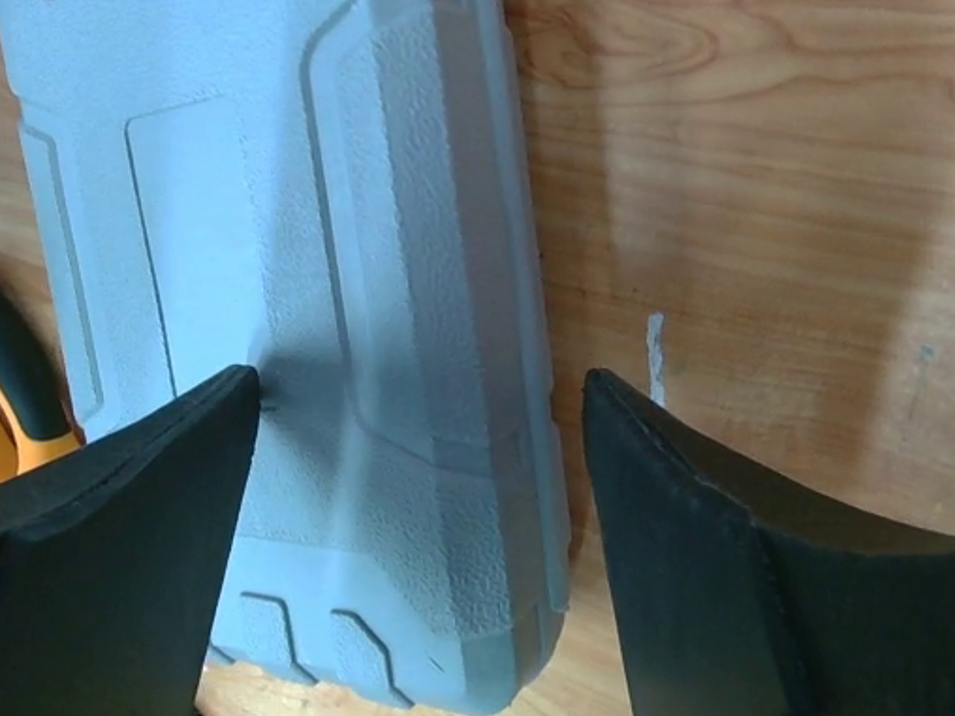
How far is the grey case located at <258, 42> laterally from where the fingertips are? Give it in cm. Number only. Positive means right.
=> -3.0
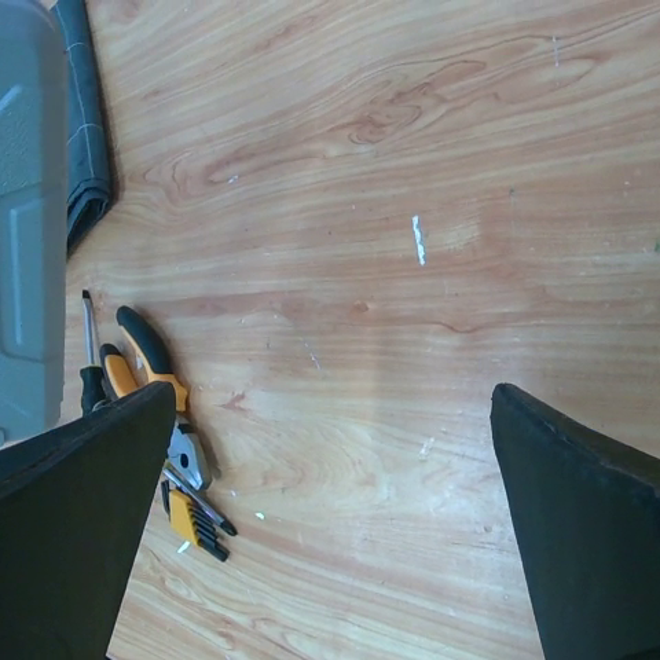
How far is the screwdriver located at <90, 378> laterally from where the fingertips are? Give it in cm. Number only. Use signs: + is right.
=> -20.4
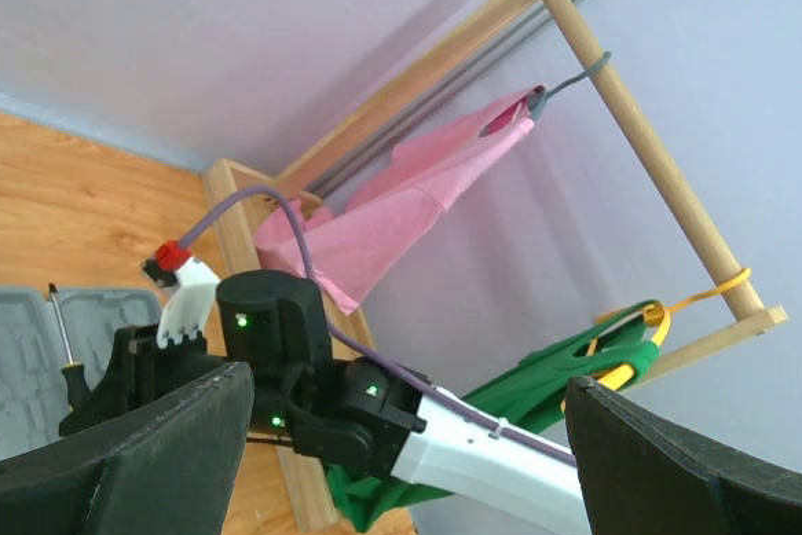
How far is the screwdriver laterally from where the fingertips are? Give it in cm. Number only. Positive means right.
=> -29.2
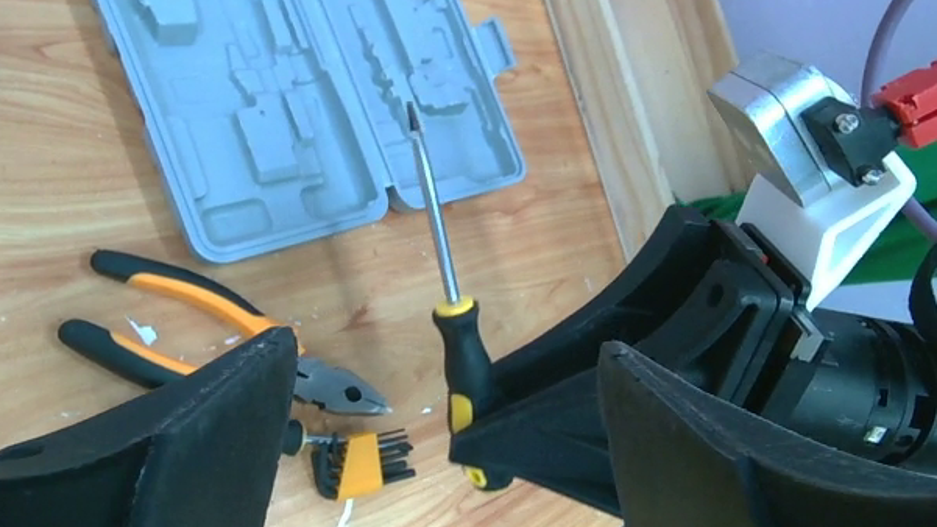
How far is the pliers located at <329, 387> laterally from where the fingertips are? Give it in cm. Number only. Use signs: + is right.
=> -6.3
